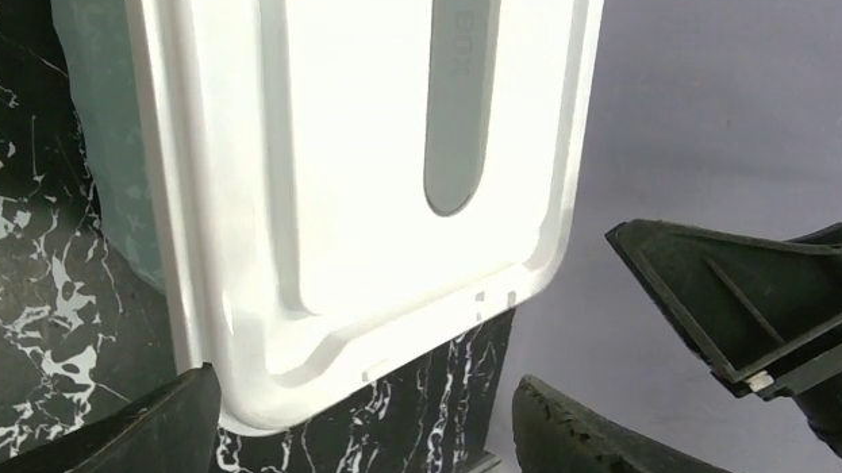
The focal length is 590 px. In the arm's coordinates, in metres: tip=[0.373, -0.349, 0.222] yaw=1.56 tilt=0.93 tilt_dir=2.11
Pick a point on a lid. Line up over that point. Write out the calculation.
Lid: at (362, 108)
Spot straight below the gripper: (246, 323)
Offset right in the image ≈ 0.050 m
Offset up in the image ≈ 0.058 m
Image right, in the arm's axes = (cos(yaw), sin(yaw)) = (cos(1.56), sin(1.56)) = (0.011, 1.000)
Image up, in the arm's axes = (-sin(yaw), cos(yaw)) = (-1.000, 0.011)
Move = offset right * image right + offset up * image up = 0.050 * (0.011, 1.000) + 0.058 * (-1.000, 0.011) = (-0.057, 0.051) m
New position = tip + move = (0.373, -0.349) + (-0.057, 0.051) = (0.316, -0.298) m
Distance to move = sqrt((-0.057)^2 + 0.051^2) = 0.076 m
Already lined up (within 0.02 m)? 0.076 >= 0.02, so no
